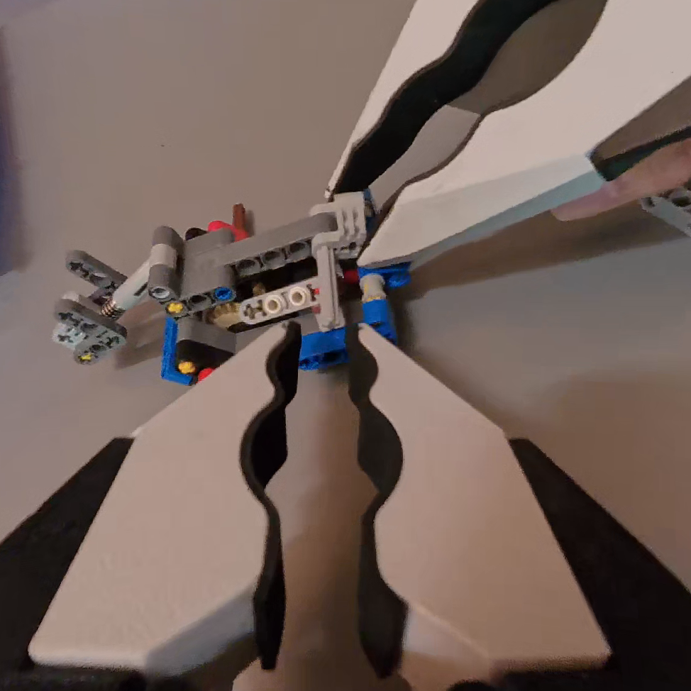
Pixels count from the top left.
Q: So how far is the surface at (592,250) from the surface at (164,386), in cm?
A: 14.8 cm
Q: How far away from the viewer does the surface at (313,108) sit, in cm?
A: 25.2 cm
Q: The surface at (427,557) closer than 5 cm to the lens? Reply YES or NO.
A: NO
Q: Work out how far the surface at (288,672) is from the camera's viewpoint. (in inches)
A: 5.6 in
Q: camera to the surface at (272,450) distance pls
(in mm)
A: 106 mm
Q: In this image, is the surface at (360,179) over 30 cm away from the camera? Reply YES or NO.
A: NO
